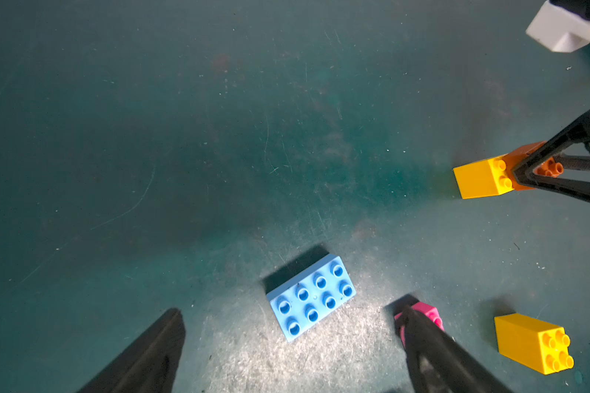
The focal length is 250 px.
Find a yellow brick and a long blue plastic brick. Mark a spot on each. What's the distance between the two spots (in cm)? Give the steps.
Yellow brick: at (534, 342), depth ≈ 21.4 cm
Long blue plastic brick: at (319, 289), depth ≈ 18.5 cm
Gap in the image plane ≈ 19.6 cm
Depth gap = 21.4 − 18.5 = 2.9 cm
Straight-line distance = √(gap in the image plane² + depth gap²) = √(19.6² + 2.9²) = 19.8 cm
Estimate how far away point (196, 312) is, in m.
0.181
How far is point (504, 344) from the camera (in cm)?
23.8
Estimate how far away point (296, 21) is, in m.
0.236
